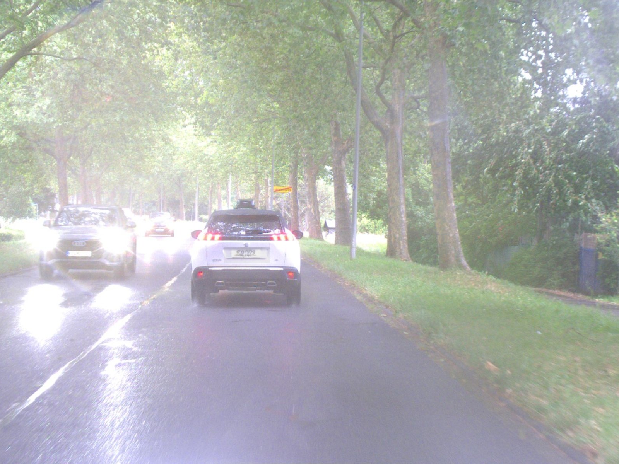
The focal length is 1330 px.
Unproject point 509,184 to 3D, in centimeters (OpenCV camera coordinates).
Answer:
(700, -166, 4651)

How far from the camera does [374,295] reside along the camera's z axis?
22710 millimetres

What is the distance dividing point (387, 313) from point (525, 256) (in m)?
27.5

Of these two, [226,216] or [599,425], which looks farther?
[226,216]

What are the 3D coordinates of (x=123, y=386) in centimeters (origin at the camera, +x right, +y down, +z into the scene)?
(-155, 127, 1101)

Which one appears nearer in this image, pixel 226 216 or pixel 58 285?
pixel 226 216

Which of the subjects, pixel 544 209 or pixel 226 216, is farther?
pixel 544 209

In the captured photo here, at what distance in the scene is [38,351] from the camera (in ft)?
44.3

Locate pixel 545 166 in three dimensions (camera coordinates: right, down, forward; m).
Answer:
(7.32, -2.03, 41.09)

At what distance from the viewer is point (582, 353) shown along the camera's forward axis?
12818 millimetres

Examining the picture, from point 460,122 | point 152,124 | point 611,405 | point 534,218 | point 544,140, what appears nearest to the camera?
point 611,405

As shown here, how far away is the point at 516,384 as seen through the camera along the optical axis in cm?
1077

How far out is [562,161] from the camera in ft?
137

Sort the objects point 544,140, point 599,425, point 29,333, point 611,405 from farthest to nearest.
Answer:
point 544,140 → point 29,333 → point 611,405 → point 599,425

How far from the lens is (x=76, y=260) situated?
29.4 m

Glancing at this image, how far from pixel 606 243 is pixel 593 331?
1067 inches

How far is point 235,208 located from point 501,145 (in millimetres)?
22829

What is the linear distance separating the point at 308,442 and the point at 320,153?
6410cm

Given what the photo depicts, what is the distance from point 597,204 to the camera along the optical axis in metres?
41.7

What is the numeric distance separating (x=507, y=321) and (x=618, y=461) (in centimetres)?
822

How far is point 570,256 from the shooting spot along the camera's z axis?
43.3 meters

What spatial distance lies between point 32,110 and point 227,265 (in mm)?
49860

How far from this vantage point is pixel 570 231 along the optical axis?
4433 centimetres
